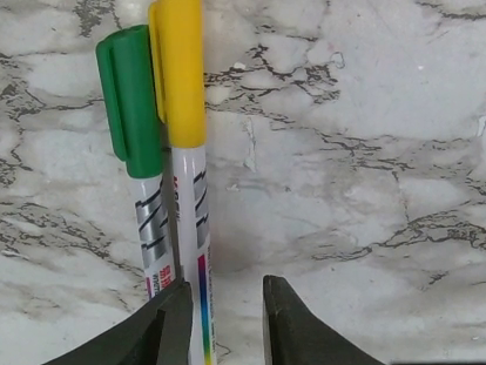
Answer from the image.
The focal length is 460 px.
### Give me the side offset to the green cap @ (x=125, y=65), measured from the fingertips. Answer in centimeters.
Left: 2.6 centimeters

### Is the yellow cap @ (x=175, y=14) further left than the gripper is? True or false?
True

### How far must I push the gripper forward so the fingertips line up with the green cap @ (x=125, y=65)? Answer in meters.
Approx. 0.031 meters

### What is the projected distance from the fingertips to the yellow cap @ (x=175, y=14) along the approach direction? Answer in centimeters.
Approx. 3.5 centimeters

